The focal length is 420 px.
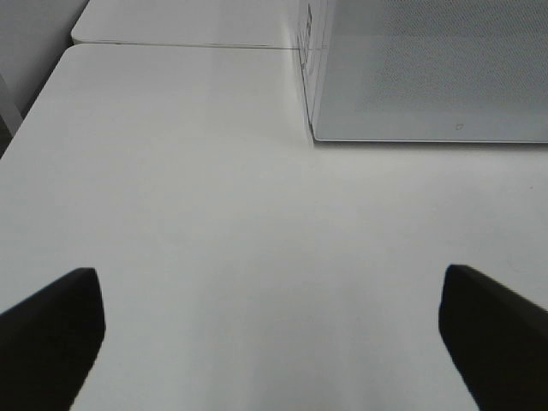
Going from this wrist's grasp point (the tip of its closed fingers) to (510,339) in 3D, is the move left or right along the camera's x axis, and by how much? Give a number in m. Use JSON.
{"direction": "right", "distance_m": 0.051}

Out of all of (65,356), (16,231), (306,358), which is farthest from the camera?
(16,231)

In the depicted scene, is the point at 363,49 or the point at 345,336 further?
the point at 363,49

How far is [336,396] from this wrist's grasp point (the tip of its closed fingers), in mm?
246

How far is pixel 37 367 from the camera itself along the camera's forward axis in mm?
89

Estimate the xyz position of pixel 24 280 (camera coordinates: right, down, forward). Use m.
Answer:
(-0.225, 0.085, 0.387)

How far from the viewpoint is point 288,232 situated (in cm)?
43.2

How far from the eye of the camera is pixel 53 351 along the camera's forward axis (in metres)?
0.096

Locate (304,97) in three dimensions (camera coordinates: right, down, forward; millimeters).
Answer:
(45, -125, 590)

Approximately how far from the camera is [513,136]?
1.698 ft

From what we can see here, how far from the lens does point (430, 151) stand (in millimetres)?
519

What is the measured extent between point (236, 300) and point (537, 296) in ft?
0.904

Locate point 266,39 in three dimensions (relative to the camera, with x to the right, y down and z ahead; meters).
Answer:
(-0.009, -0.242, 0.697)

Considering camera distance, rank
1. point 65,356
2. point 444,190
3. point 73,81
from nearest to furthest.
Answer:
point 65,356 → point 444,190 → point 73,81

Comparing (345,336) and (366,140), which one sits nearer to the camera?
(345,336)

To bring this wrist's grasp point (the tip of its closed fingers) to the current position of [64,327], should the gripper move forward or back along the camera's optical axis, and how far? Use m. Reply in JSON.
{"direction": "back", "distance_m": 0.021}

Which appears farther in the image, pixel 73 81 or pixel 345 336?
pixel 73 81

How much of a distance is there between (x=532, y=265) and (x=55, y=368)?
17.30 inches

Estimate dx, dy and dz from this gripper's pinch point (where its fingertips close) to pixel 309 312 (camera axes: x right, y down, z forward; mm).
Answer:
(33, 79, 252)

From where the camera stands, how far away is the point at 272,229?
17.10 inches

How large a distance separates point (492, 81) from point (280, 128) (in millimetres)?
245

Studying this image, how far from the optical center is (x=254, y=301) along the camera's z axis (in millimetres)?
378

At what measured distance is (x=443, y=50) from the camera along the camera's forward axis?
1.417ft

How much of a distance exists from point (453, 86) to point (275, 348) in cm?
33.1

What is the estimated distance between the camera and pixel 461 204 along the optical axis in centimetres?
46.4

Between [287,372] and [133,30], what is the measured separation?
601mm

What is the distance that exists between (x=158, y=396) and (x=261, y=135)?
1.039 ft
